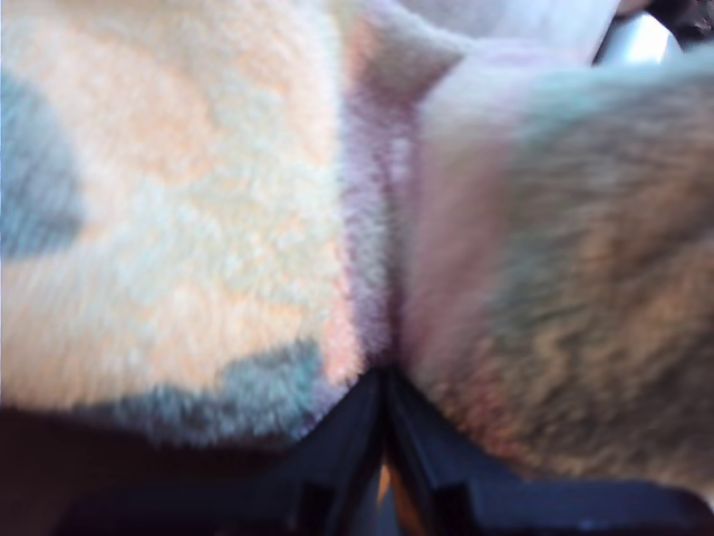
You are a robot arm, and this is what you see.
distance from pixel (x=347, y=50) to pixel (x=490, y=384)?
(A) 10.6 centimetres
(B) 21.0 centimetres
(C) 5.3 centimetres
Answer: A
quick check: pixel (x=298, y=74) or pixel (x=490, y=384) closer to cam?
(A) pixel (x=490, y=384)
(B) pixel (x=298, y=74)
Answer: A
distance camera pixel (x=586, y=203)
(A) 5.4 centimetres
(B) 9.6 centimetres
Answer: B
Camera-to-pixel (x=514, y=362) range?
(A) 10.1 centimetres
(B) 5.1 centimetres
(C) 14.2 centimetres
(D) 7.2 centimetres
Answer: A
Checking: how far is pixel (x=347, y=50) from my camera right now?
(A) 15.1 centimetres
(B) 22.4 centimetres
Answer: A
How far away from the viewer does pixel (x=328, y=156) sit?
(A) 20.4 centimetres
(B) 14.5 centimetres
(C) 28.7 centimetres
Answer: B
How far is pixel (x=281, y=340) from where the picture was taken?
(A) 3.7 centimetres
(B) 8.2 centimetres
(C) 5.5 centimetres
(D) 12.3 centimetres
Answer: D
